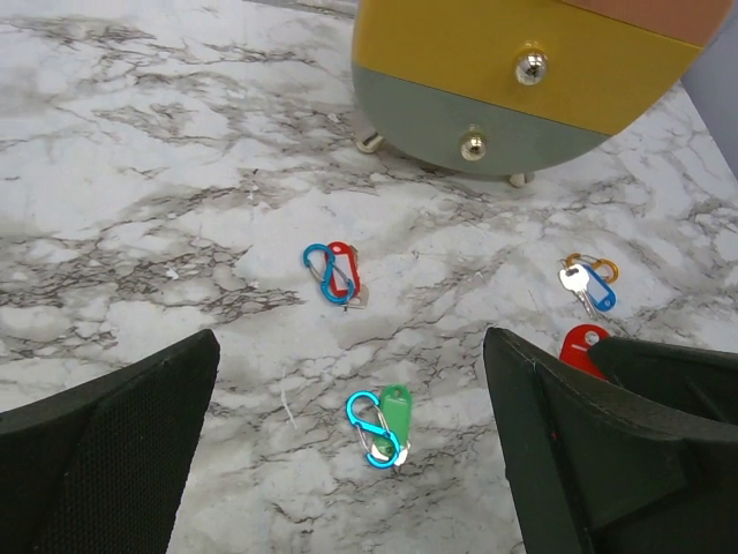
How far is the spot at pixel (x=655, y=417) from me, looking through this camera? 2.9 in.
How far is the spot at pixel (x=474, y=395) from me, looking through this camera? 13.1 in.
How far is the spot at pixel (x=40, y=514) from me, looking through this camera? 2.7 in.
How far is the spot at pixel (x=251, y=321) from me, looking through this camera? 12.2 in.
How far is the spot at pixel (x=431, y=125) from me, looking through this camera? 13.9 in.
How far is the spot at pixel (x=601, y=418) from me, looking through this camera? 3.0 in.
